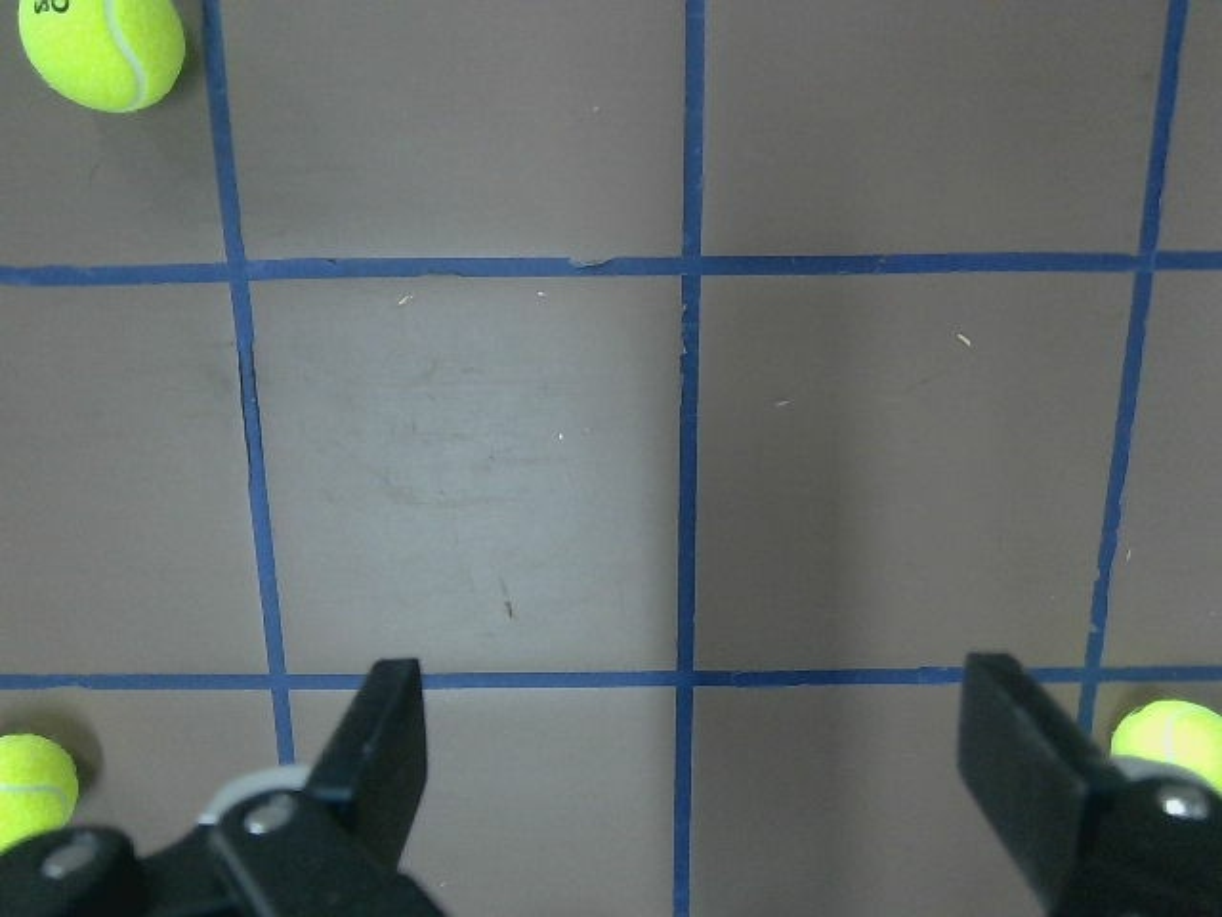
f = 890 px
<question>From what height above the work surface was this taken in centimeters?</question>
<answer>Roughly 47.8 centimetres.</answer>
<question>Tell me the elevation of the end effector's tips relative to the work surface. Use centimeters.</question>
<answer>Roughly 33.2 centimetres.</answer>
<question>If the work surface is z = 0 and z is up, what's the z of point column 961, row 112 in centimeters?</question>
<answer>Roughly 0.0 centimetres.</answer>
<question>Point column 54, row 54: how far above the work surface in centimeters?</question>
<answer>Roughly 5.8 centimetres.</answer>
